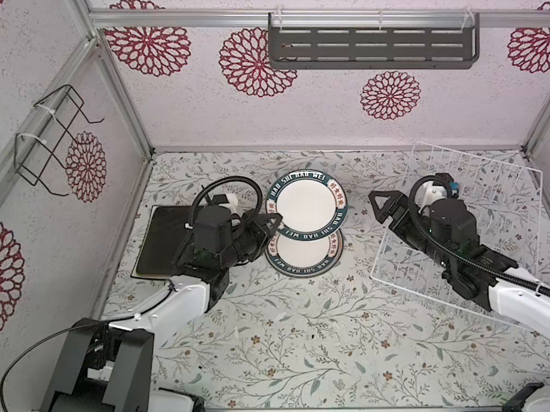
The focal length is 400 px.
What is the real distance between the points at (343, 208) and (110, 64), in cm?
69.1
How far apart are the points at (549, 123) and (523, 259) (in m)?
0.440
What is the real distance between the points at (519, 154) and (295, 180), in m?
0.740
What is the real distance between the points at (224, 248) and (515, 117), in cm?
95.9
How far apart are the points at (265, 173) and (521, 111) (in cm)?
76.2
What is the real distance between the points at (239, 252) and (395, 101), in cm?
66.4
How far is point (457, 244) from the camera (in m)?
0.622
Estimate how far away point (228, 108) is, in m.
1.165
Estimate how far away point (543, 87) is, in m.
1.127
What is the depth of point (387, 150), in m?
1.269
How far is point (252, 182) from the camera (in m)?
0.700
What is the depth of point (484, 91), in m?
1.137
